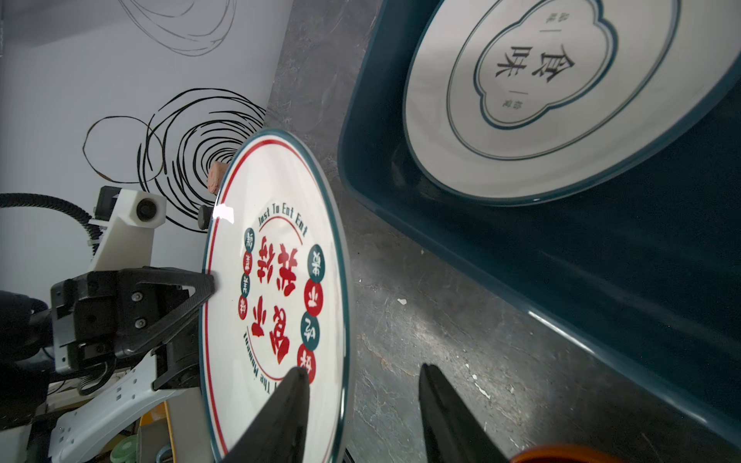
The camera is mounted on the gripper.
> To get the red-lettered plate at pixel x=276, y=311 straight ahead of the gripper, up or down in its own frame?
down
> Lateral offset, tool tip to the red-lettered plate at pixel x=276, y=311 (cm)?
left by 5.2 centimetres
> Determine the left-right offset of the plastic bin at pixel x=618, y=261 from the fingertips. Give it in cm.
right by 16.1 centimetres
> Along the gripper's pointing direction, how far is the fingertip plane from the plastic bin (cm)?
7.2 centimetres
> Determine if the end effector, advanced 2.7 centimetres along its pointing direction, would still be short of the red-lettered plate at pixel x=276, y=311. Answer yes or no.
yes
